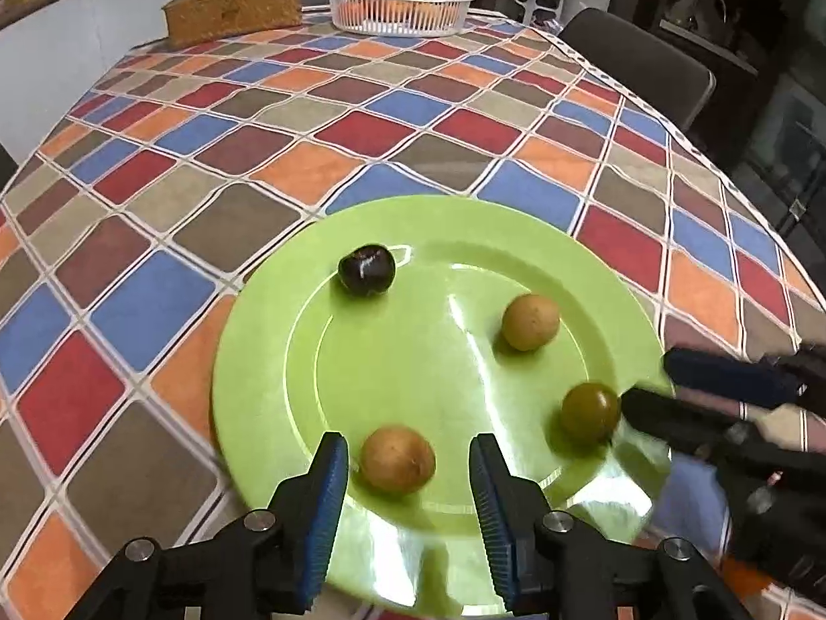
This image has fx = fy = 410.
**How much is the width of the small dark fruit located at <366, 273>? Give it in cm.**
That'd be about 2.8 cm.

